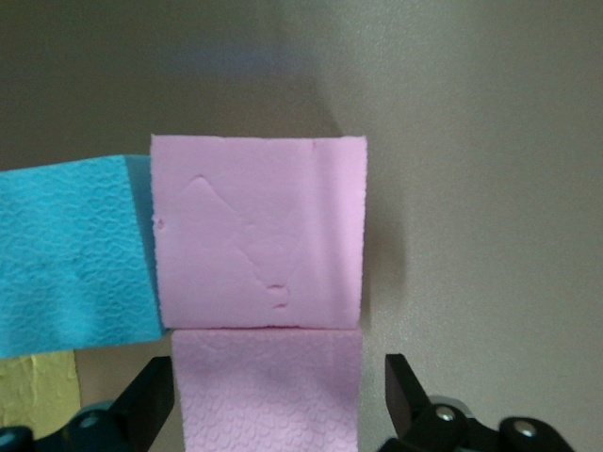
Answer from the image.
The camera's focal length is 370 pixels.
(1) Should I advise someone starting from the pink block at <267, 388> to search to the right in the image for the light blue block at <71, 255>?
Solution: No
(2) Trimming the image upward from its lower edge, which of the light blue block at <71, 255> or the pink block at <267, 388> is the first to be trimmed off?
Solution: The pink block
(3) If my eyes are on the pink block at <267, 388> and I'm where the camera is, should I glance left or right to spot the light blue block at <71, 255>?
Solution: Left
